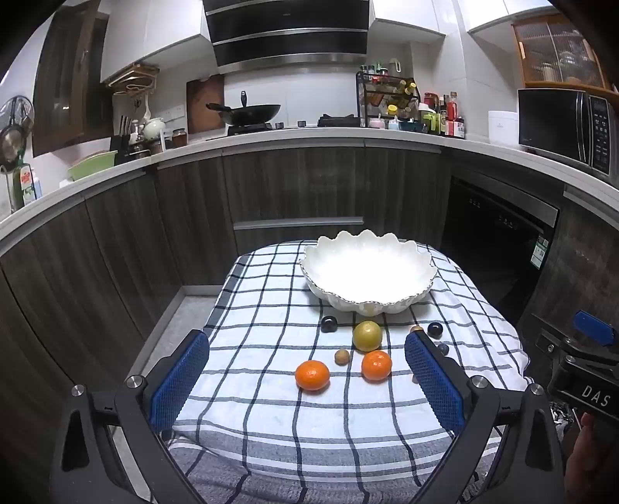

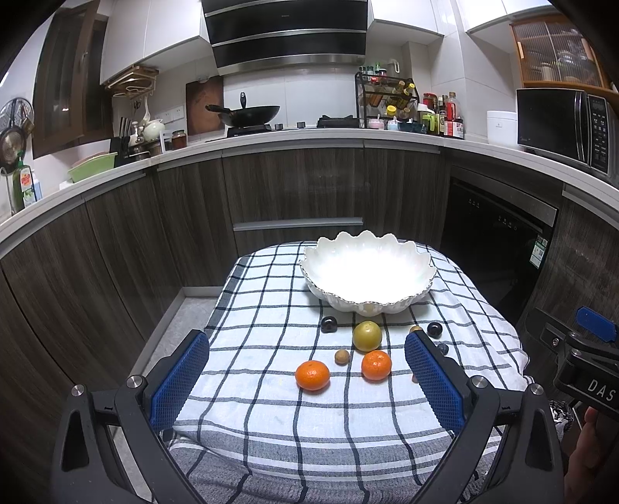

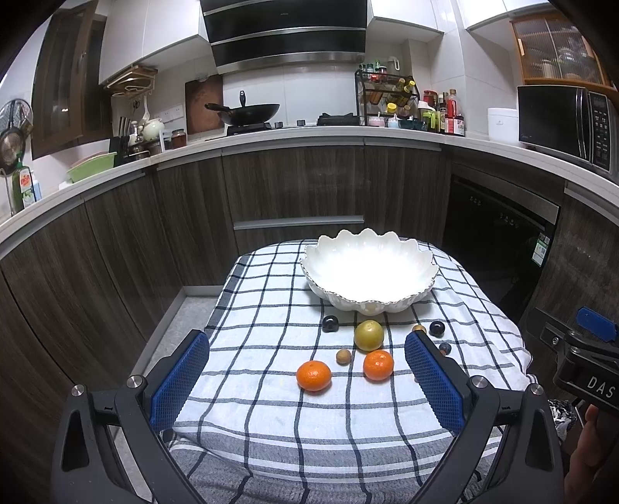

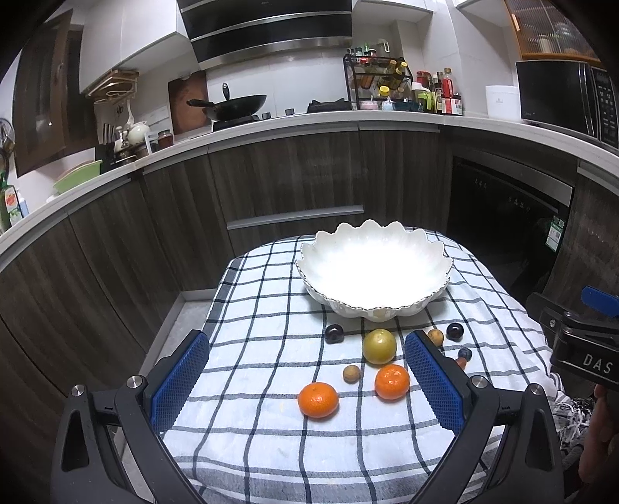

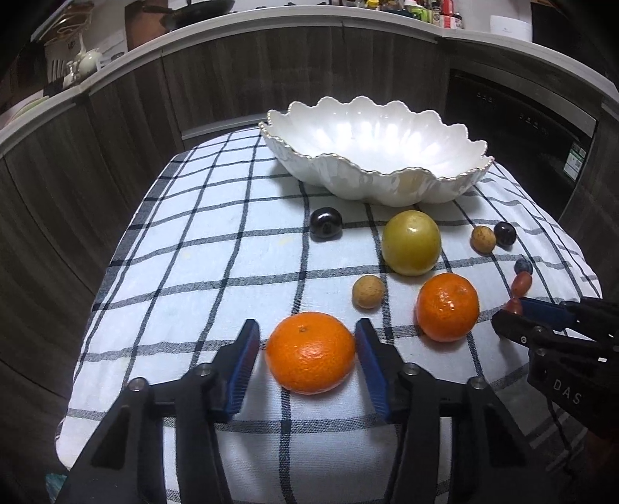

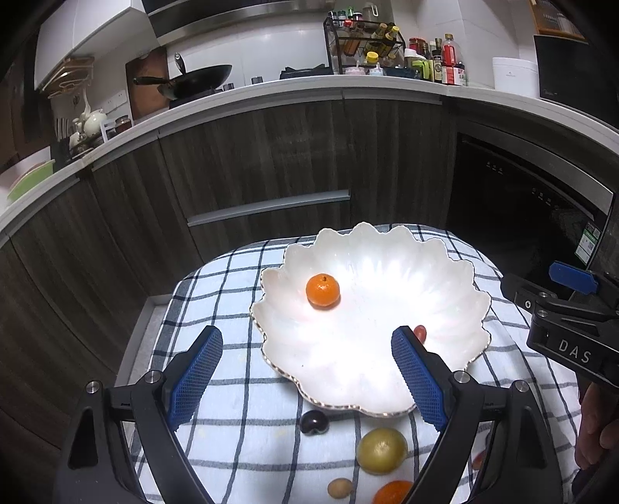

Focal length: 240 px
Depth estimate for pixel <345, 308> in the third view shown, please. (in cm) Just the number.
39.1

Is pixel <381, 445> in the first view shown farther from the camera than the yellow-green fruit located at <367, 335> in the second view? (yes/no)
No.

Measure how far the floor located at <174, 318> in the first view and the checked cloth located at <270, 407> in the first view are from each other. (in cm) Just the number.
106.2

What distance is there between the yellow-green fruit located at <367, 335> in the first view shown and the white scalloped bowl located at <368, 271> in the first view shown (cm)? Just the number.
23.3

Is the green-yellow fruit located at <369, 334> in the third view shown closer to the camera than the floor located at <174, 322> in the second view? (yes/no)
Yes.

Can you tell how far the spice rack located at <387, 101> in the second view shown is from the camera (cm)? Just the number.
107.1

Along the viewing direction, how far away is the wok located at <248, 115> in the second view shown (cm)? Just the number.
94.6

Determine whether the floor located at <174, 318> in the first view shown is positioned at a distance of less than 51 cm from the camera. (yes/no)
No.

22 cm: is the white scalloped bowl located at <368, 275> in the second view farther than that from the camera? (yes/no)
Yes.

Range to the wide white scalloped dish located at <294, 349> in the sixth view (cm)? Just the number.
26.4

